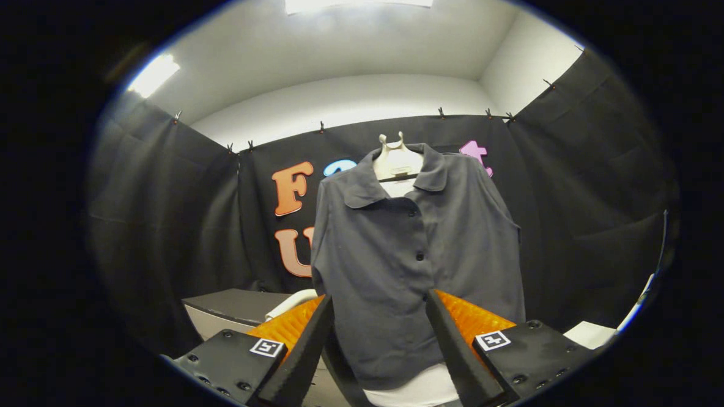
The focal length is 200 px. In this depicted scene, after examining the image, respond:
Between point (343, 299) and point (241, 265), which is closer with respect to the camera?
point (343, 299)

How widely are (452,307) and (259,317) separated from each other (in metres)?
0.52

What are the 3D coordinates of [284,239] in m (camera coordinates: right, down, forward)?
(-0.493, 0.257, 1.185)

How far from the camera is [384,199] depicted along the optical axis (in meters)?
0.42

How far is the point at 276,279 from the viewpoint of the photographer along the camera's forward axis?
3.884 feet

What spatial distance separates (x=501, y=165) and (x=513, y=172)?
9.5 cm

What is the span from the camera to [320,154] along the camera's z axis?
1.25 m

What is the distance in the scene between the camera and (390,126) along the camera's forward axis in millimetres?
1212

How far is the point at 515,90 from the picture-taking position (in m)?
1.12

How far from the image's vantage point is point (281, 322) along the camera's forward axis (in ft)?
0.30

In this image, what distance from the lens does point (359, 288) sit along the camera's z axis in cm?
37.7

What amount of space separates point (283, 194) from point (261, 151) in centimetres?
50.5

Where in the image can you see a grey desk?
(235,304)

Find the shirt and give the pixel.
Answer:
(400, 261)

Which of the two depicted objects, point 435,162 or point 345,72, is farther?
point 345,72

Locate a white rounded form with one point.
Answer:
(424, 389)

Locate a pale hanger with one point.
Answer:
(397,157)

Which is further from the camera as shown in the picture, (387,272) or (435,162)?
(435,162)

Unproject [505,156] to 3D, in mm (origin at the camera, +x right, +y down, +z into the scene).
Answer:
(908, -362, 1011)

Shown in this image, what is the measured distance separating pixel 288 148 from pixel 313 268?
1180 mm

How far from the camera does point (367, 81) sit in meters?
1.59
